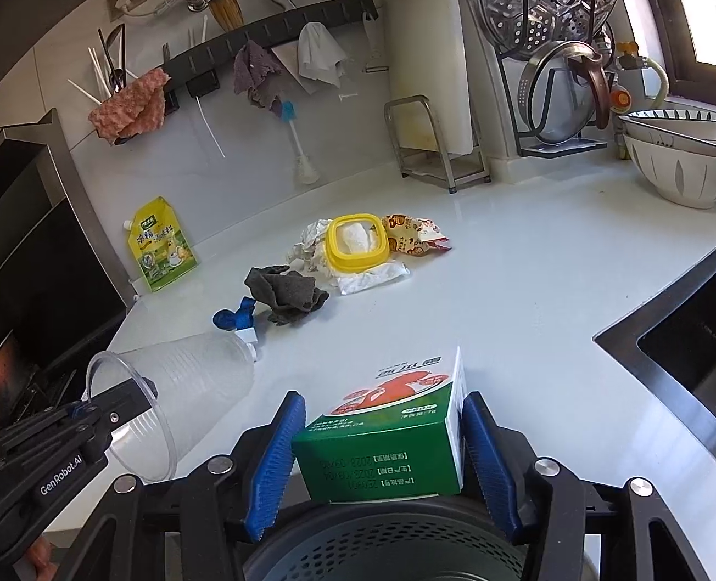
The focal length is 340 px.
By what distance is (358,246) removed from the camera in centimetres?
37.1

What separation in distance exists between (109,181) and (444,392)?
0.785 meters

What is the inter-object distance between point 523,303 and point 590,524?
21.6cm

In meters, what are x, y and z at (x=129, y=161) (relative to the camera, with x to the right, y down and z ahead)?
(-0.488, -0.286, 0.561)

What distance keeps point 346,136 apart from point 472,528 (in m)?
0.689

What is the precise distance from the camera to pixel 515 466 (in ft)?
0.223

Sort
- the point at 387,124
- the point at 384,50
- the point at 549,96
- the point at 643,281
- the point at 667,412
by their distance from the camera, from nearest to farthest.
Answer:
the point at 667,412, the point at 643,281, the point at 549,96, the point at 384,50, the point at 387,124

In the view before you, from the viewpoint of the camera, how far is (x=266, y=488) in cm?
7.1

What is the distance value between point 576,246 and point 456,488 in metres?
0.302

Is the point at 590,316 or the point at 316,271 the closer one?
the point at 590,316

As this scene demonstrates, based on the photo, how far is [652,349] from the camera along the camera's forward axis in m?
0.162

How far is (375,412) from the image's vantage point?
0.339ft

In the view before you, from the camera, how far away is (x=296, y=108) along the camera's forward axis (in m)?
0.603

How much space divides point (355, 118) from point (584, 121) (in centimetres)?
44.4

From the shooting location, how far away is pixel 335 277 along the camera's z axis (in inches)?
14.66

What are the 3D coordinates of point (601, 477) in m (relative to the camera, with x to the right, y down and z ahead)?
(0.120, 0.090, 0.115)

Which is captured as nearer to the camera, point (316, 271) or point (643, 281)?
point (643, 281)

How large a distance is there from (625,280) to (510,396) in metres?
0.162

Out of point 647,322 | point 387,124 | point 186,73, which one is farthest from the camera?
point 387,124

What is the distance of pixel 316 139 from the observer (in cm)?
64.5

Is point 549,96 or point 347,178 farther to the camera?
point 347,178

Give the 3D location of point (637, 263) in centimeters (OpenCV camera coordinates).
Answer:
(25.7, -3.3, 23.4)

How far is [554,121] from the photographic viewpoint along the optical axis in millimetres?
422
